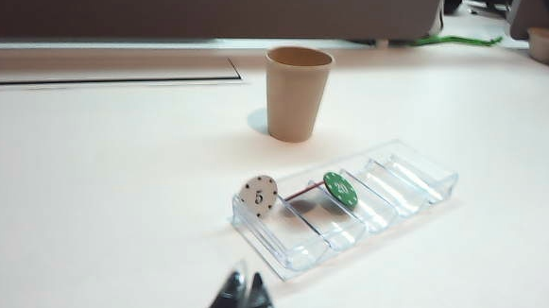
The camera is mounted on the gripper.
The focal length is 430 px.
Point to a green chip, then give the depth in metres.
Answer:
(341, 189), 0.379 meters
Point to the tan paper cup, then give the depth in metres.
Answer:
(297, 93), 0.442 meters
